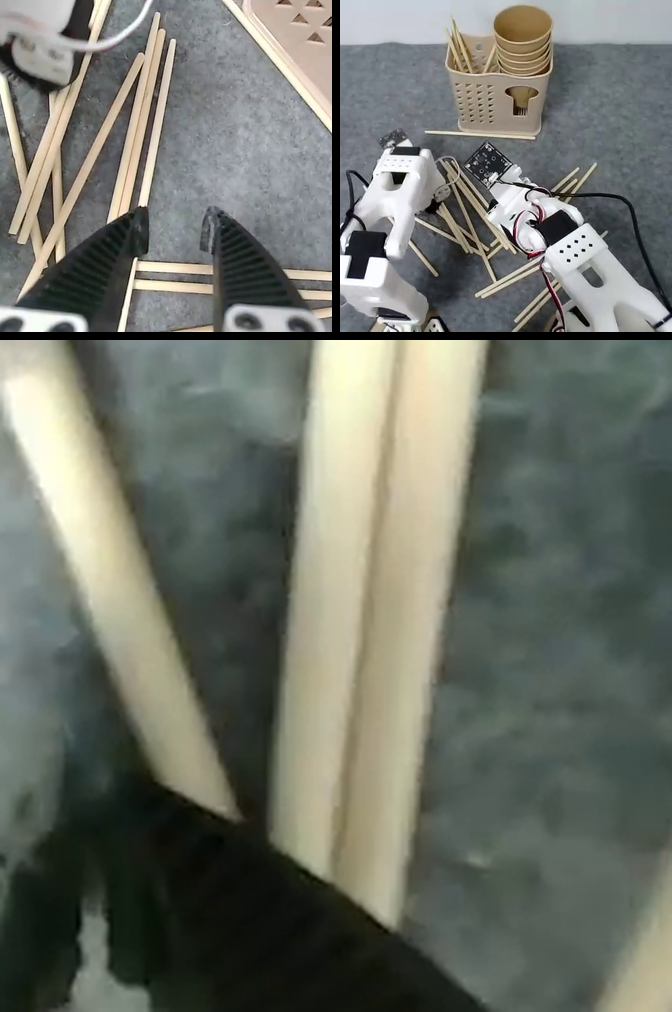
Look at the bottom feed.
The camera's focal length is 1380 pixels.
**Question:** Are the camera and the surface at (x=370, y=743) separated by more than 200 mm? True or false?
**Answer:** False

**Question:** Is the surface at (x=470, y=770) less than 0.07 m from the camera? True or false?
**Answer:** False

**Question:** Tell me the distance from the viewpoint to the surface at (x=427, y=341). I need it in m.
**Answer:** Around 0.099 m

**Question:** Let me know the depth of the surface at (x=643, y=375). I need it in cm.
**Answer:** Around 10.6 cm

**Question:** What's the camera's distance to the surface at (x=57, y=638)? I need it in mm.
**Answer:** Around 112 mm

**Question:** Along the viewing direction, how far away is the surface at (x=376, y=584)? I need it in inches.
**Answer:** Around 4.3 in

